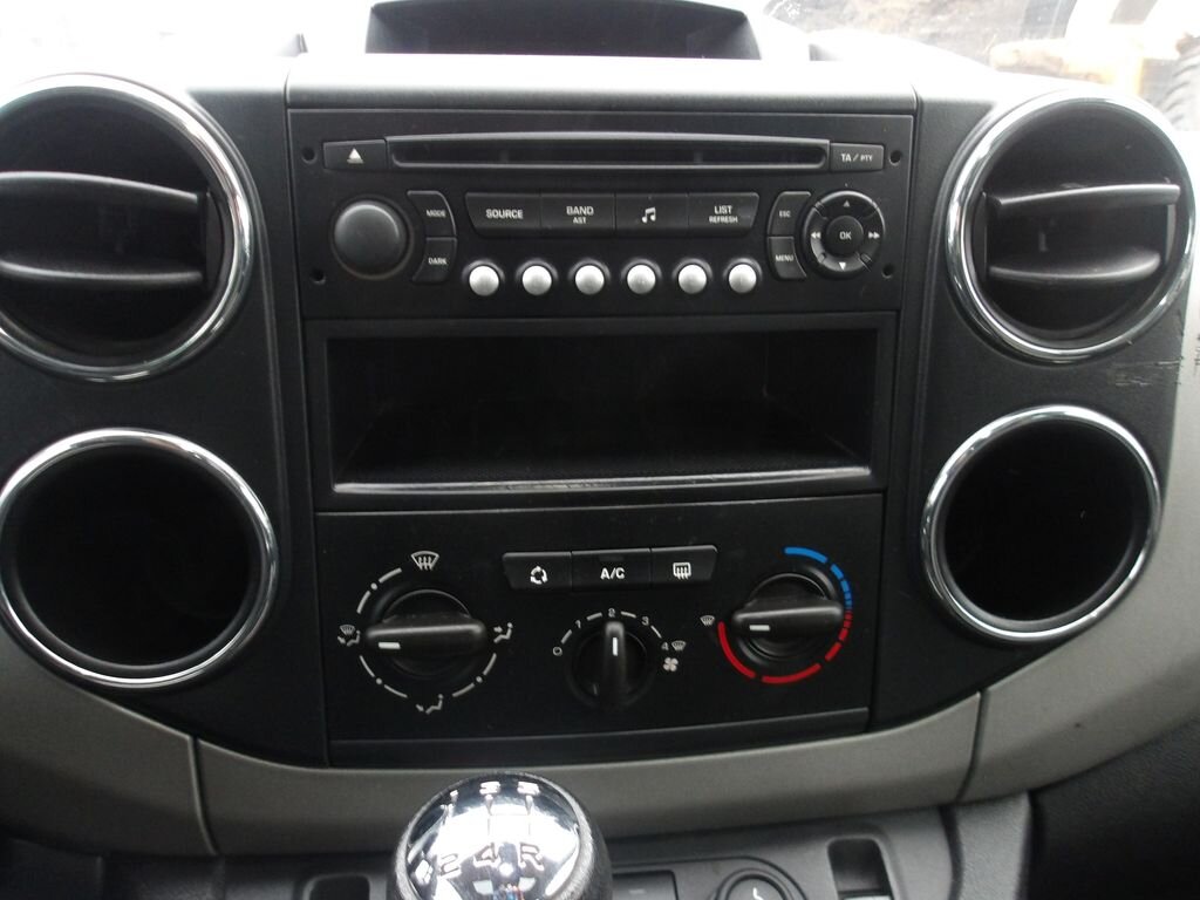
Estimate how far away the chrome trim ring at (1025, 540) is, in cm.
35.1
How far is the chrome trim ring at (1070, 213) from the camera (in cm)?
31.4
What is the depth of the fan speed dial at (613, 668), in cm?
31.1
